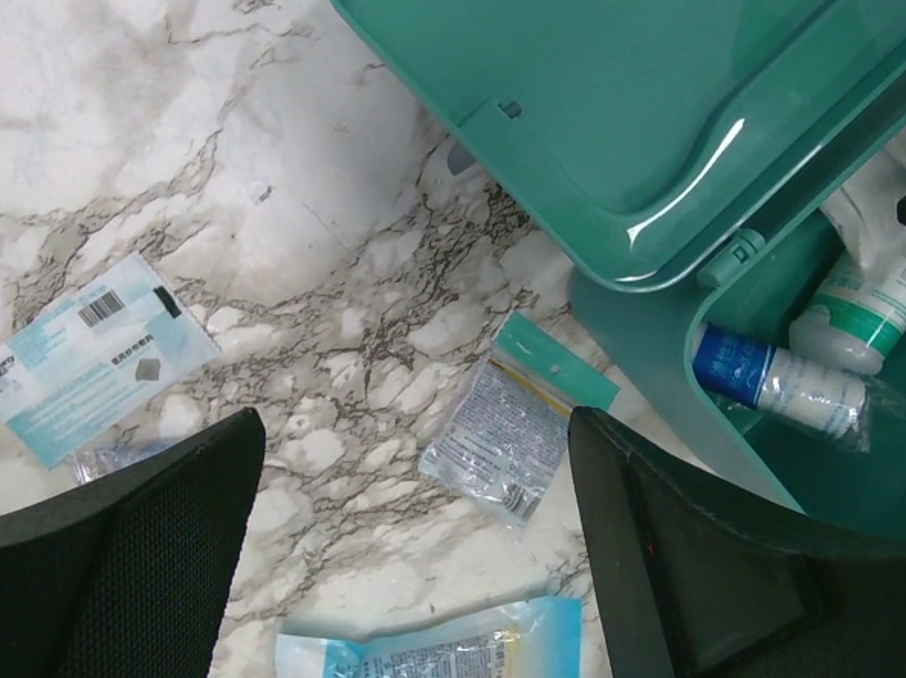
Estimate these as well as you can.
Q: distance left right from fingers to the barcode packet near [119, 339]?
A: left: 14.5 centimetres
Q: The blue packet near [506, 655], left or right of the fingertips, and how much?
A: right: 4.1 centimetres
Q: How far forward along the tool axis does the barcode packet near [119, 339] sit relative to the gripper's fingertips?
A: 10.1 centimetres
Q: I want to know how far the blue packet near [506, 655] is from the camera.
A: 33.4 centimetres
